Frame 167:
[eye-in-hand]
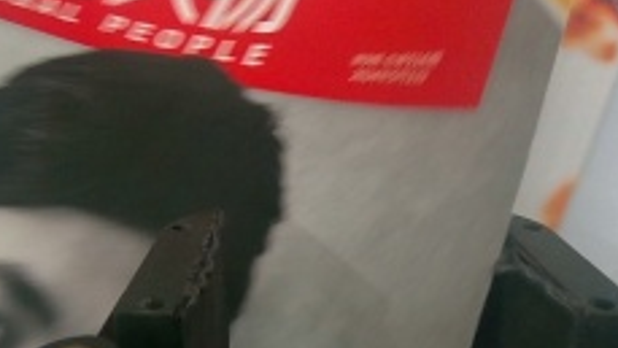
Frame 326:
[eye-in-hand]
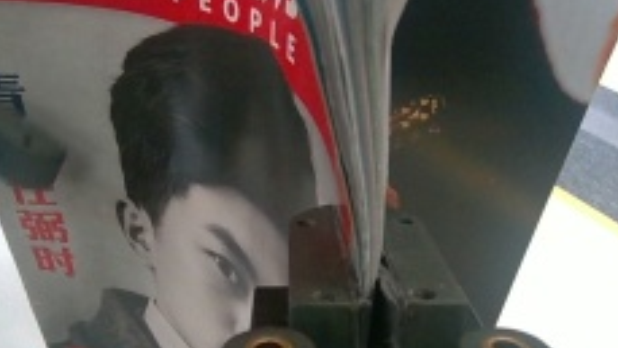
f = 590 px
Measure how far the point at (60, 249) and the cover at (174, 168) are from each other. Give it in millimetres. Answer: roughly 76 mm
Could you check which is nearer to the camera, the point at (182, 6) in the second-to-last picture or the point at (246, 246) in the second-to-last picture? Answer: the point at (246, 246) in the second-to-last picture
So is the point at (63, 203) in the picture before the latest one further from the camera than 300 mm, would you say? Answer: no
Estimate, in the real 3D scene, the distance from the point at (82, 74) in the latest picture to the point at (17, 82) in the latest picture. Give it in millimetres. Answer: roughly 23 mm
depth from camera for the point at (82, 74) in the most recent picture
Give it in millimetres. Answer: roughly 176 mm
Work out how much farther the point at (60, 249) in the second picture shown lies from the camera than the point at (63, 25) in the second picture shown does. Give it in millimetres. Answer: roughly 55 mm
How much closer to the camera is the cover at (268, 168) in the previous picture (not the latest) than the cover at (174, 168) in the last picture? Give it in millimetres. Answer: 50 mm
